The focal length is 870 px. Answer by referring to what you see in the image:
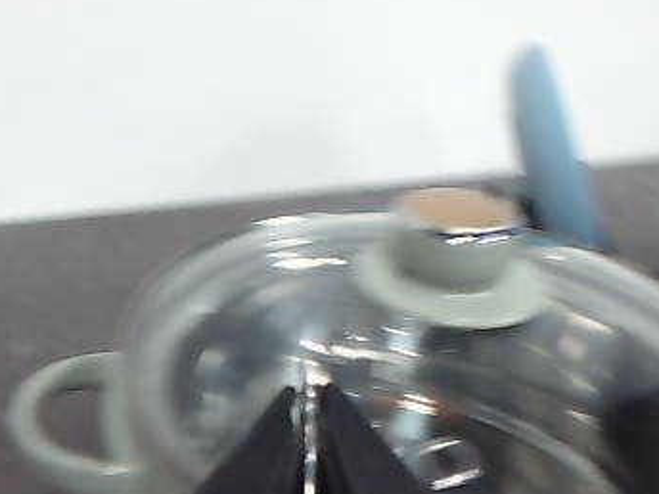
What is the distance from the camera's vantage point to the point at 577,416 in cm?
42.4

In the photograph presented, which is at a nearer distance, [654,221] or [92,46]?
[92,46]

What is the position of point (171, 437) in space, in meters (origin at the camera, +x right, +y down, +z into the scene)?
(-0.050, 0.061, 0.281)

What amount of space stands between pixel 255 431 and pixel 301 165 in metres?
0.738

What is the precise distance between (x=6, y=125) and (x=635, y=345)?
53.4 centimetres

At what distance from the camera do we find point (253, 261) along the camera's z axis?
40.6 cm

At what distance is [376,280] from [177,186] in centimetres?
50.7

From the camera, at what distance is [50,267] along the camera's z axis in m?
0.677

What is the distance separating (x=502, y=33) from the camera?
86.0 centimetres

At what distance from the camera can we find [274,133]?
2.669ft

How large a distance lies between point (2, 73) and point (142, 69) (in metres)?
0.112

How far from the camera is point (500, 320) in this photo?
296mm

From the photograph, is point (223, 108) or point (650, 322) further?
point (223, 108)

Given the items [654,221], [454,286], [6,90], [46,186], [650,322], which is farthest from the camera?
[654,221]

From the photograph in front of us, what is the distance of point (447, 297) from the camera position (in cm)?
30.4

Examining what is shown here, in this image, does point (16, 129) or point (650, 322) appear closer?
point (650, 322)

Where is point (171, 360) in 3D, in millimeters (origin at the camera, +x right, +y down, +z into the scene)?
(-61, 44, 336)

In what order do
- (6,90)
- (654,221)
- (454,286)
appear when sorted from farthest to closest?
(654,221) → (6,90) → (454,286)

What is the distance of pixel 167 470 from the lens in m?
0.268

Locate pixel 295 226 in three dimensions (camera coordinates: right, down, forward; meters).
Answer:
(-0.016, -0.010, 0.424)

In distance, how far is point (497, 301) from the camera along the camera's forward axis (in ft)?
0.988

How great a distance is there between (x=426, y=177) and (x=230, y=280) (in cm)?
53.2

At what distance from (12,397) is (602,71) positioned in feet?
2.254
